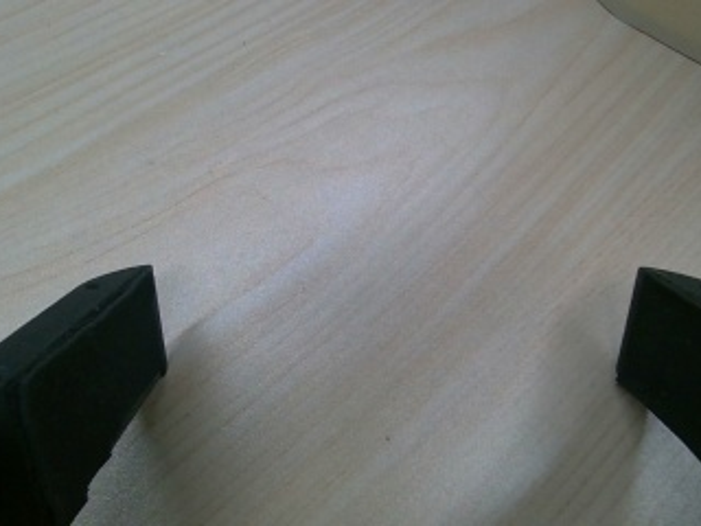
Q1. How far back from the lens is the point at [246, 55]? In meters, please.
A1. 0.175

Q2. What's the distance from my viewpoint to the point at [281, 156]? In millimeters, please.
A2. 158

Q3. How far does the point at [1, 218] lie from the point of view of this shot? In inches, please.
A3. 5.6

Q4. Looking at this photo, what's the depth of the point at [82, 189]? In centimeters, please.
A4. 14.9

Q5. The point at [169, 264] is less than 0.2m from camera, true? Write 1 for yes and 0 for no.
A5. 1

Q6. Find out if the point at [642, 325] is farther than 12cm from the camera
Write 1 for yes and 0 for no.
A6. 0

